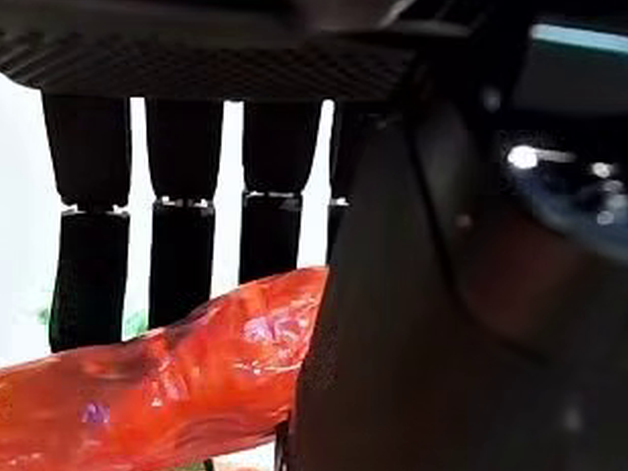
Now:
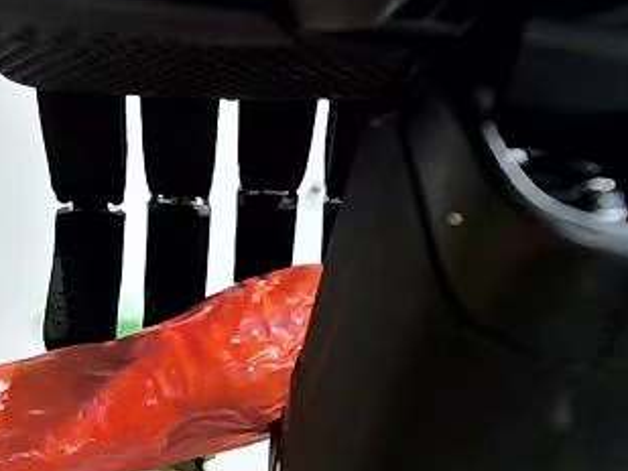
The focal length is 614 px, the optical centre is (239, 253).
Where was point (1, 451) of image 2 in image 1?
moved
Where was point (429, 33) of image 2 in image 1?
on the gripper
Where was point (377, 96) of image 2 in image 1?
on the gripper
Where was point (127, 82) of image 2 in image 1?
on the gripper
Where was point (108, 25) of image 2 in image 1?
on the gripper
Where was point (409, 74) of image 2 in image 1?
on the gripper
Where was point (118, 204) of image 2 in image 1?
on the gripper
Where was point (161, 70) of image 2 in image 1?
on the gripper
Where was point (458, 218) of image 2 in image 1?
on the gripper
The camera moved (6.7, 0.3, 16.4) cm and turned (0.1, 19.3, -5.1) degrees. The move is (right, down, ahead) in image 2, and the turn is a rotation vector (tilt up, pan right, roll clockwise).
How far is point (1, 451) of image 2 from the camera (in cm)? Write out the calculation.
Match in image 1: it moved, so can't triangulate
Depth by eye ≈ 9.7 cm
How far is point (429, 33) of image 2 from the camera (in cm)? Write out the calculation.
Match in image 1: it moves with the camera, so can't triangulate
Depth by eye ≈ 6.0 cm
